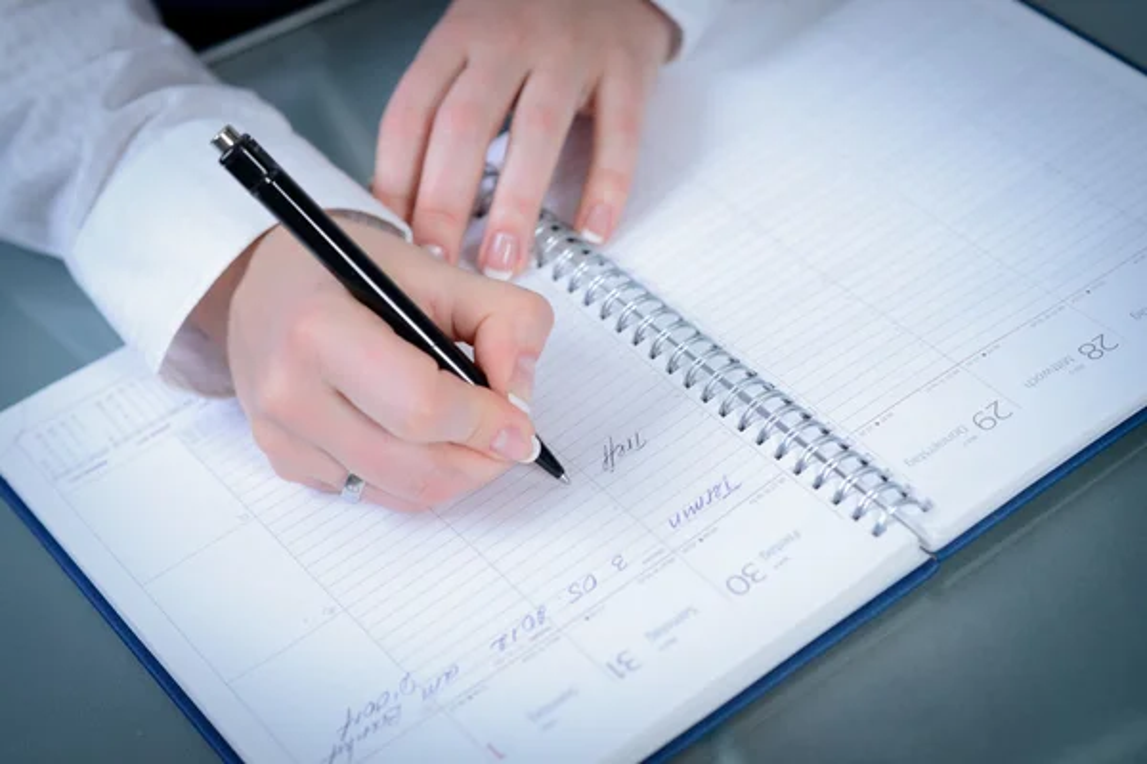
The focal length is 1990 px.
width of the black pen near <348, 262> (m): 0.01
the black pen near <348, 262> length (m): 0.13
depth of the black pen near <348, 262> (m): 0.52
